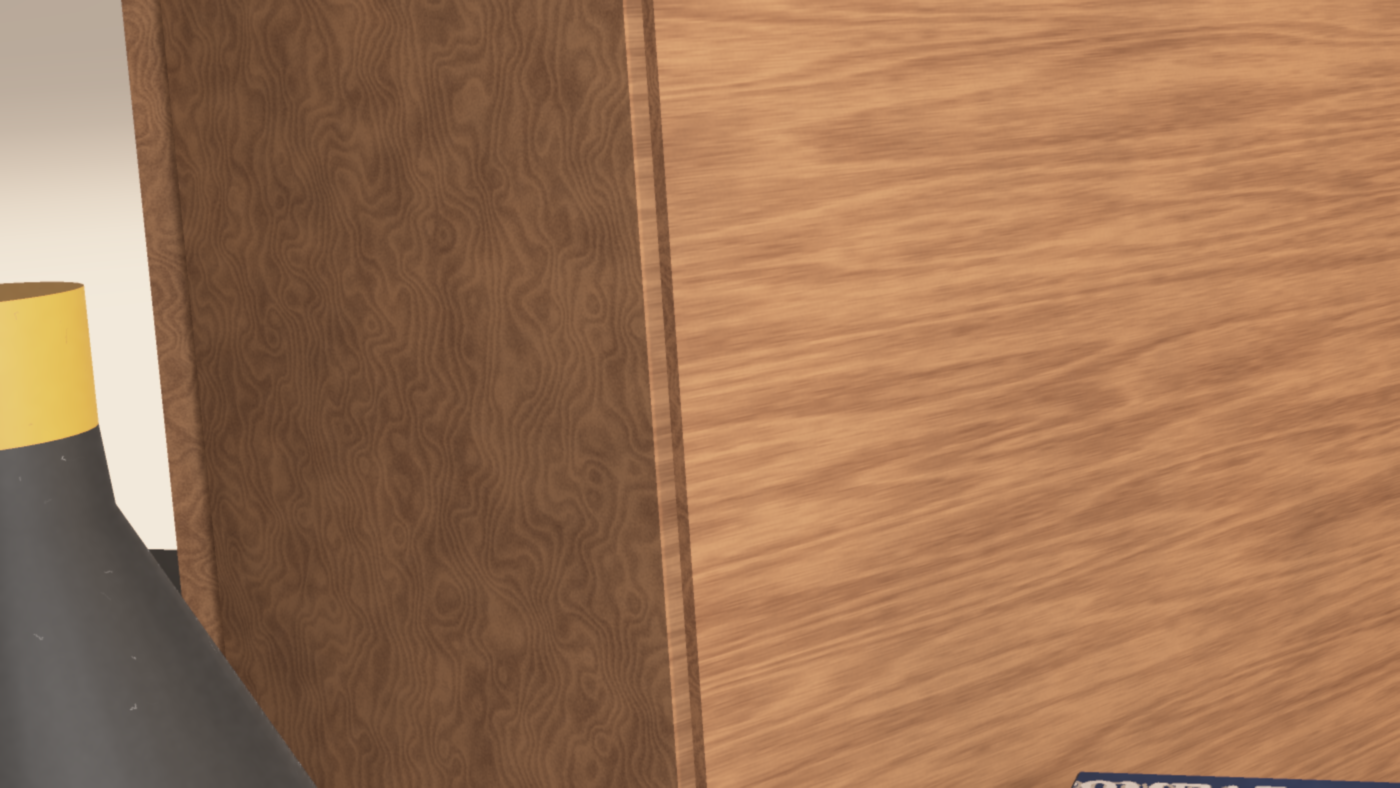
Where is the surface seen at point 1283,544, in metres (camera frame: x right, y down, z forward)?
(0.157, 0.041, 0.607)

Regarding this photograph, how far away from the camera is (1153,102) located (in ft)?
1.822

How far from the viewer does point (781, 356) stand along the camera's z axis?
18.62 inches

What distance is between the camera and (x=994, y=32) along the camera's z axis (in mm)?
513

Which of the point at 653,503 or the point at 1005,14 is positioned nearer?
the point at 653,503

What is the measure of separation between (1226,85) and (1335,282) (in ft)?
0.244

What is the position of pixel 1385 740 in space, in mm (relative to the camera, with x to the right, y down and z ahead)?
(197, 100, 649)

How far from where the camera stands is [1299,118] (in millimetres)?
600

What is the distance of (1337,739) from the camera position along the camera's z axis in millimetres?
632

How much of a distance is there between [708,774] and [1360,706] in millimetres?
254

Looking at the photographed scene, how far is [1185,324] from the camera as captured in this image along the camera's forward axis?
1.871 ft

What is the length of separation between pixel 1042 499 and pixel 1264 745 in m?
0.122

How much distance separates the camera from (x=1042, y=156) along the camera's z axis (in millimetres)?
527

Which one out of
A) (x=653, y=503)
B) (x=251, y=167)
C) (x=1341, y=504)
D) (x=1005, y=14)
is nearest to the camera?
(x=653, y=503)

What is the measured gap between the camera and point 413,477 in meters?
0.519

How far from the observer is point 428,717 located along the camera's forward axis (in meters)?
0.529

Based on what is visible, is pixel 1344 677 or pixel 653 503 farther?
pixel 1344 677

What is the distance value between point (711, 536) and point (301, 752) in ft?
0.539

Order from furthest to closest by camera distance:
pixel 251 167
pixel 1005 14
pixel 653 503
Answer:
pixel 251 167 > pixel 1005 14 > pixel 653 503

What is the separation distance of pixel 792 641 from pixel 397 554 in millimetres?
104

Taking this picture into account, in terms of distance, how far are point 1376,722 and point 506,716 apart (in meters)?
0.276

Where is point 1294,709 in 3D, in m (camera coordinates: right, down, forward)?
(0.162, 0.086, 0.616)

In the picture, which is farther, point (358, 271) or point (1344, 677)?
point (1344, 677)
